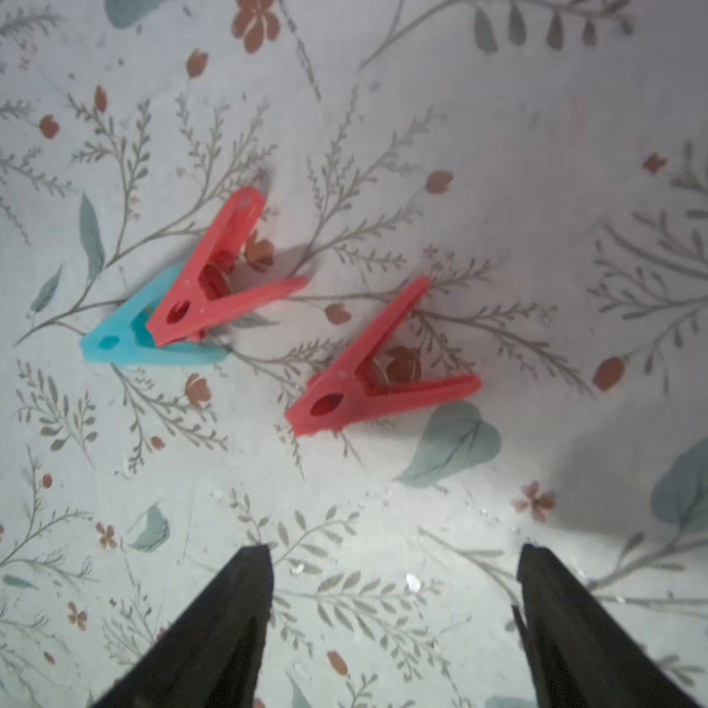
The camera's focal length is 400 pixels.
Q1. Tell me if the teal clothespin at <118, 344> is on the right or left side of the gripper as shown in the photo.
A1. left

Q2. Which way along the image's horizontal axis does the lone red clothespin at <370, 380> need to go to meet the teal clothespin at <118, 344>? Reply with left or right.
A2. left

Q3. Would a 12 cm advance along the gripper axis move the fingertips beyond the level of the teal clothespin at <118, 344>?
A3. yep

